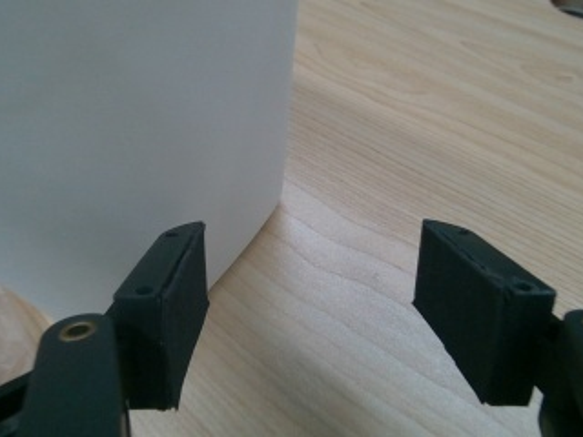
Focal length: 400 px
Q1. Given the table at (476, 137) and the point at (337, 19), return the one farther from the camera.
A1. the point at (337, 19)

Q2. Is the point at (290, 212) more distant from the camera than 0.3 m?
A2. nope

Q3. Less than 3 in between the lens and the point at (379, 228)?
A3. nope

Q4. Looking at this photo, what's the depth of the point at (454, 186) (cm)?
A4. 18.4 cm

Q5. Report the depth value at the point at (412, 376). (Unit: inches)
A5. 5.4 in

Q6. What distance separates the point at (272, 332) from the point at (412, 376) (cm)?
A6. 5.0 cm

